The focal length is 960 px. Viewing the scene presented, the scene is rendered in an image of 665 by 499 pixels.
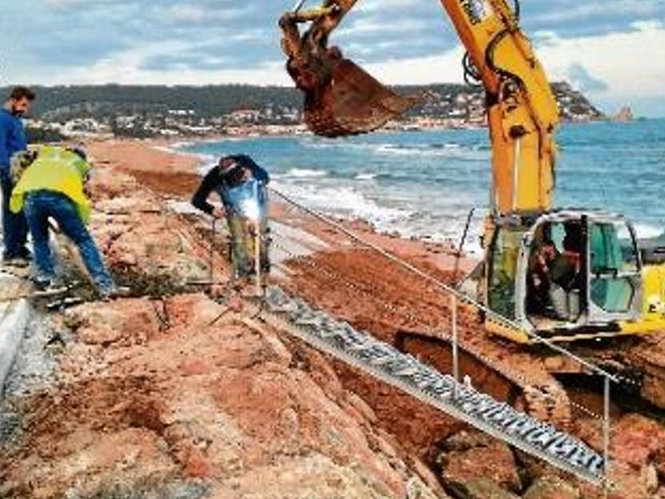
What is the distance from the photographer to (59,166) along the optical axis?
8.80 metres

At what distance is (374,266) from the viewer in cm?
2014

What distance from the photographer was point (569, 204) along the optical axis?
4038 cm

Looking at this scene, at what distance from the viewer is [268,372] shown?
23.9 ft

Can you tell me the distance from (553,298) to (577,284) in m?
0.30

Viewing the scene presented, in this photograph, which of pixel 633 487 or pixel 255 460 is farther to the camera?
pixel 633 487

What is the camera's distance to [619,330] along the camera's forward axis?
414 inches

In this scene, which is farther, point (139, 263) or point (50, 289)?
point (139, 263)

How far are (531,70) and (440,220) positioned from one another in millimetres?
22506

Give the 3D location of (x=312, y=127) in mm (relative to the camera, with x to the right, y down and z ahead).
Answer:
(-206, -1276, 10053)

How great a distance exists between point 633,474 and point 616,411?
2051mm

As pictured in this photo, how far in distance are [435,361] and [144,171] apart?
4270 cm

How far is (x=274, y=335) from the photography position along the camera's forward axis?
352 inches

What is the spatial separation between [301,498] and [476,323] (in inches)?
384

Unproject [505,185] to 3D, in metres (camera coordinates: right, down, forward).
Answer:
(2.02, -0.74, 11.24)

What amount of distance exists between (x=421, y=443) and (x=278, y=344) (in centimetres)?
167

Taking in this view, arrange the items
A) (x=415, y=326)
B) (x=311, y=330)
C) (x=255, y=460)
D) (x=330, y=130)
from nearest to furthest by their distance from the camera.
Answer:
(x=255, y=460) < (x=311, y=330) < (x=330, y=130) < (x=415, y=326)

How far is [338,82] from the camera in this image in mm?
9846

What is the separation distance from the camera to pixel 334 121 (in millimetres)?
9853

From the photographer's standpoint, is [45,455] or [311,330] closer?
[45,455]

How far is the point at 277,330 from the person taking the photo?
31.0 ft

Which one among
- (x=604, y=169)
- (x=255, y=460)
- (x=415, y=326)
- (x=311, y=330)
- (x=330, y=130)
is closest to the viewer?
(x=255, y=460)

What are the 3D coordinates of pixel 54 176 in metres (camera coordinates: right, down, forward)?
(-2.52, -0.66, 8.69)
